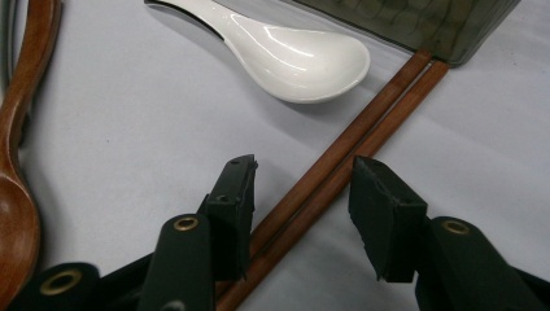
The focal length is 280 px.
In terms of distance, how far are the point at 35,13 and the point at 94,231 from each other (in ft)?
0.42

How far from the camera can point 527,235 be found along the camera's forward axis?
10.3 centimetres

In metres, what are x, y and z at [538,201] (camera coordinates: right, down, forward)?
(0.101, 0.018, 0.108)

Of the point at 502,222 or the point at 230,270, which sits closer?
the point at 230,270

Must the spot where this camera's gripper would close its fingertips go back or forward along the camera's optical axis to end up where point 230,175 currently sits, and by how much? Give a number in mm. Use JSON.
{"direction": "back", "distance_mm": 32}

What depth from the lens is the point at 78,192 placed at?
4.58 inches

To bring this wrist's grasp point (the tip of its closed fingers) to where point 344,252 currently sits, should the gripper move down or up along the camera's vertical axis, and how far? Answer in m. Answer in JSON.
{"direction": "down", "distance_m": 0.028}

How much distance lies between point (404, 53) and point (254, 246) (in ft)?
0.38

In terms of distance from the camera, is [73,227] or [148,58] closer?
[73,227]

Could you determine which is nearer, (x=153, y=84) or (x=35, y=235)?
(x=35, y=235)

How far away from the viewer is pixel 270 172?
115 mm

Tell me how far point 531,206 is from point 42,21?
0.24 metres

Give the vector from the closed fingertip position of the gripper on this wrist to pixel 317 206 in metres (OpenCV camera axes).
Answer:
(0.007, 0.013, -0.004)

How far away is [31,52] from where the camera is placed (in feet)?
0.47

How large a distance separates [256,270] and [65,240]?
0.250 ft

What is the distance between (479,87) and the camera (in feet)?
0.42

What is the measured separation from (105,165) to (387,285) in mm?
121

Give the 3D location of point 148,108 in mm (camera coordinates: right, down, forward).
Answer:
(-59, -22, 131)

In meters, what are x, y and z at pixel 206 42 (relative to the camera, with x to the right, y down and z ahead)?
(-0.035, -0.059, 0.145)

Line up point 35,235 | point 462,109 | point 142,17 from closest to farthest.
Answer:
1. point 35,235
2. point 462,109
3. point 142,17

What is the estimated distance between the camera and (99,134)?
0.13 meters

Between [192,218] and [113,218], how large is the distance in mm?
63

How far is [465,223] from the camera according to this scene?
0.07 meters

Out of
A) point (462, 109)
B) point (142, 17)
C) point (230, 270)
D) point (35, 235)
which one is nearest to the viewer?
point (230, 270)

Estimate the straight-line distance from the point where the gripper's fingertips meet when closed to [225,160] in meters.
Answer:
0.03

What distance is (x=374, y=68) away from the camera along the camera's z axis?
0.442 feet

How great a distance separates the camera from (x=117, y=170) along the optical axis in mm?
119
